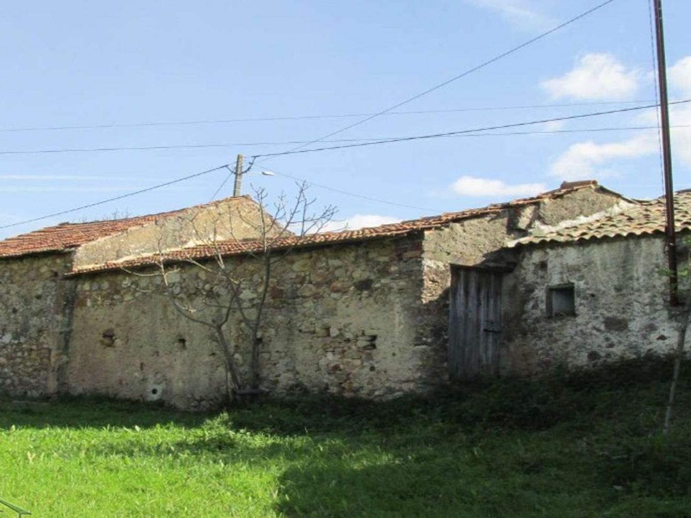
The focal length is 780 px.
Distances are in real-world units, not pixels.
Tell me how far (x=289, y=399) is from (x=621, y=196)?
6663 mm

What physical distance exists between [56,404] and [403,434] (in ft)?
22.1

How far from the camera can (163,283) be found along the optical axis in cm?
1252

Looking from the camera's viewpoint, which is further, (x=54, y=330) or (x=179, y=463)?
(x=54, y=330)

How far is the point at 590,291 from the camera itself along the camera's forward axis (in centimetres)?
1049

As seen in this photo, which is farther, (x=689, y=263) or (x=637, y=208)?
(x=637, y=208)

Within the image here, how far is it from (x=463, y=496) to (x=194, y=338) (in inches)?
278

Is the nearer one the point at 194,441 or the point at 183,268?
the point at 194,441

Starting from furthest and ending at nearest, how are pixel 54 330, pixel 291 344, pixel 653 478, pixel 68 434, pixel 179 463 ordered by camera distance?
pixel 54 330, pixel 291 344, pixel 68 434, pixel 179 463, pixel 653 478

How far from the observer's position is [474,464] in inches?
270

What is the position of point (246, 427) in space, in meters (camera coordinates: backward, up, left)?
(-9.51, -2.08, 1.22)

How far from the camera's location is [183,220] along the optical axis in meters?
15.5

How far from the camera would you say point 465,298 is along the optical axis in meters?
10.7

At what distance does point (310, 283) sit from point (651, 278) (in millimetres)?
4539

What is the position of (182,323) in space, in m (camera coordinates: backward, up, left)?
(-12.24, -1.03, 2.58)

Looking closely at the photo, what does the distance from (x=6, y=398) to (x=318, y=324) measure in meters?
6.22

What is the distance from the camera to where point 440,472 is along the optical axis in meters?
6.57

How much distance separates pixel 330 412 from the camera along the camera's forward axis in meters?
10.2

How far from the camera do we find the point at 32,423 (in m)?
10.3

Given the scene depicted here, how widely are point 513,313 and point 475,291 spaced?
77 cm

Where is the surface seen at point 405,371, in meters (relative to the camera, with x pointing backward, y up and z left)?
(-10.10, -1.47, -0.78)

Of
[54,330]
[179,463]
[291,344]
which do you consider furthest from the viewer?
[54,330]

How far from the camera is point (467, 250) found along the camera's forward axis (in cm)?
1082
